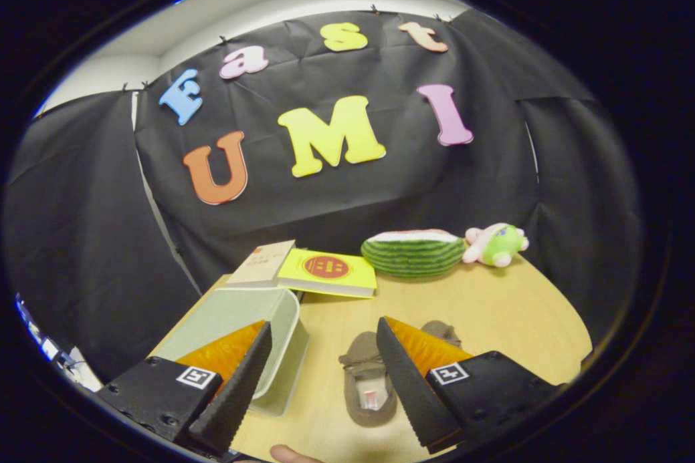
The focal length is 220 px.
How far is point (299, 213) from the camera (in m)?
0.829
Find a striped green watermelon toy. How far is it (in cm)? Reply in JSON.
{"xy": [405, 252], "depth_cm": 53.0}
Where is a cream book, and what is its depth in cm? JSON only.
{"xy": [256, 274], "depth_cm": 59.2}
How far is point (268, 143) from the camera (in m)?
0.760
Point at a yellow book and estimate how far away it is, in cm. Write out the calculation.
Pixel: (324, 272)
Edges: (281, 267), (375, 279)
Apparent size = √((375 − 281)² + (279 − 267)²) = 95 px
True size ≈ 26.6 cm
Depth = focal length × true size / apparent size = 220 × 26.6 / 95 = 61.6 cm
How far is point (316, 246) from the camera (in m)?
0.863
